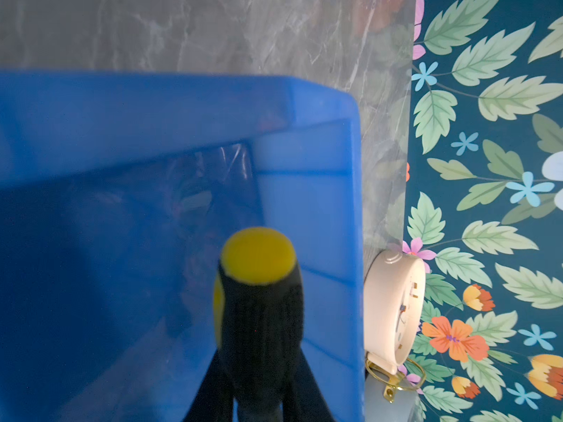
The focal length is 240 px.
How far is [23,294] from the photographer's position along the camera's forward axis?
6.5 centimetres

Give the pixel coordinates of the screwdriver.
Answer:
[257,292]

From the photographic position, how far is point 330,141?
98 mm

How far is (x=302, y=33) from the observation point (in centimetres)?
15.5

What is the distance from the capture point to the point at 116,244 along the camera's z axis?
0.083 meters

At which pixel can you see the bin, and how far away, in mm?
[316,205], 114 mm

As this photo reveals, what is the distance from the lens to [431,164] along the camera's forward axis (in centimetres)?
36.8

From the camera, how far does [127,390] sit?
93 millimetres

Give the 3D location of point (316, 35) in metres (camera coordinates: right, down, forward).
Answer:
(0.023, -0.113, 0.166)

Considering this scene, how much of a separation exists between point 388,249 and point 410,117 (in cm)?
19.8

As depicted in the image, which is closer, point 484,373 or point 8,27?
point 8,27

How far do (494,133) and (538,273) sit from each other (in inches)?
6.88

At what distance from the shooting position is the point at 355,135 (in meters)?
0.094

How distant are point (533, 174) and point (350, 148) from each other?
0.347m

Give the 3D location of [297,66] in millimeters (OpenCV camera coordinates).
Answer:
(9, -87, 155)

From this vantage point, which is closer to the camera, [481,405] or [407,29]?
[407,29]

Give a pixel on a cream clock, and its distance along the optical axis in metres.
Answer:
[393, 307], 0.261 metres

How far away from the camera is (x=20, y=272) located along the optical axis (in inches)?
2.54

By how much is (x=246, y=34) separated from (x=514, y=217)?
388 millimetres

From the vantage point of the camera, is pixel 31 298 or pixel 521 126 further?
pixel 521 126
